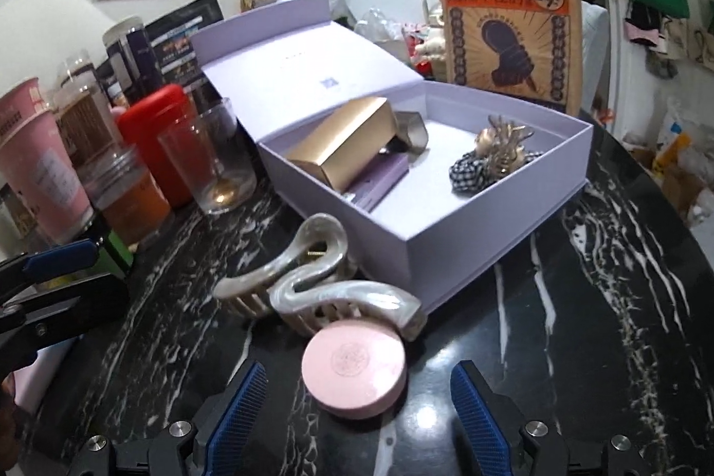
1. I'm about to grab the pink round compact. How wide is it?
4.9 cm wide.
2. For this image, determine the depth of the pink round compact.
About 14.3 cm.
